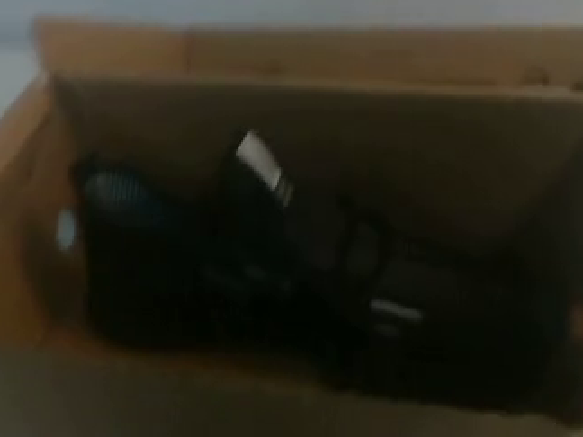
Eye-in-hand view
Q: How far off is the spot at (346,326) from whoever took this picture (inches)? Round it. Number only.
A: 21
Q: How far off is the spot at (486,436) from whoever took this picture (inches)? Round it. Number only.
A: 15
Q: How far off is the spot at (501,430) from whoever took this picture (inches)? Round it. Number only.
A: 15
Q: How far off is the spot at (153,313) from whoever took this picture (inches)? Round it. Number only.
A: 23
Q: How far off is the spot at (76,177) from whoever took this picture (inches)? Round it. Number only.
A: 23
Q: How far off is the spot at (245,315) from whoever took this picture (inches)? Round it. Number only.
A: 22
